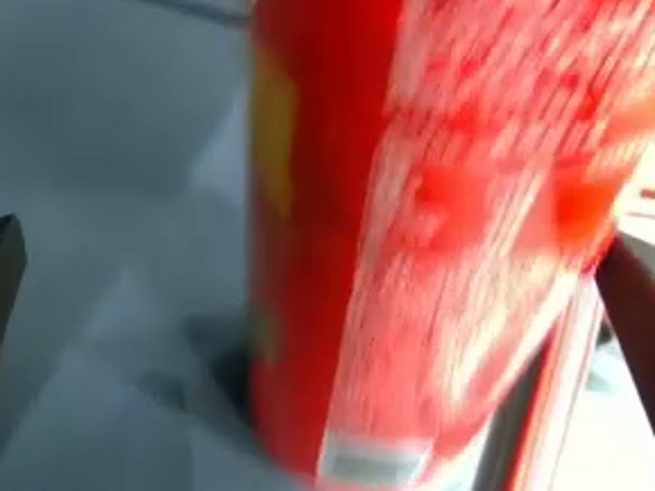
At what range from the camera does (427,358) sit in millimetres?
138

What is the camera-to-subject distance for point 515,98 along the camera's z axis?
3.77 inches

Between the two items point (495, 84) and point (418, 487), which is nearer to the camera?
point (495, 84)

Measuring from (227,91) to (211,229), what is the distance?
0.215ft

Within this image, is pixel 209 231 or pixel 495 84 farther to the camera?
pixel 209 231

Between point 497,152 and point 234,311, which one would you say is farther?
point 234,311

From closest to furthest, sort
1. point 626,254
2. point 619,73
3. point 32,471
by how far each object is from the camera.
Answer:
point 619,73, point 626,254, point 32,471

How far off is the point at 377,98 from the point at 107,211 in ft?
0.511

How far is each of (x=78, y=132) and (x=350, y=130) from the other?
0.579ft

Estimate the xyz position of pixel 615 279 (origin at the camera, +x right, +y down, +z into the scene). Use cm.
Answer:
(4.7, 0.6, 12.7)

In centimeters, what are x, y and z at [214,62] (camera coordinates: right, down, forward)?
(-4.3, -6.9, 28.3)

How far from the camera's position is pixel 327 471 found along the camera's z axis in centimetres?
17.9

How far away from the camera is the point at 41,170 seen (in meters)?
0.242

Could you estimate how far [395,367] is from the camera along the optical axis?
0.140 m

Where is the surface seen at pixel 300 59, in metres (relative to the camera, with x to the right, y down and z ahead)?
(-0.004, -0.025, 0.101)

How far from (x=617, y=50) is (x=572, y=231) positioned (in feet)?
0.110

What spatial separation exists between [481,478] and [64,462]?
110 millimetres

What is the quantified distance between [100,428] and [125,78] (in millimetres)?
139

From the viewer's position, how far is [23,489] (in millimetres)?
180

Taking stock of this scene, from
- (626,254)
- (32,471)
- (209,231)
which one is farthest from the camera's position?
(209,231)

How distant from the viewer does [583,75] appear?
94mm

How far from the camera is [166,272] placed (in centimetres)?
22.3

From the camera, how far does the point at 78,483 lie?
0.599 feet
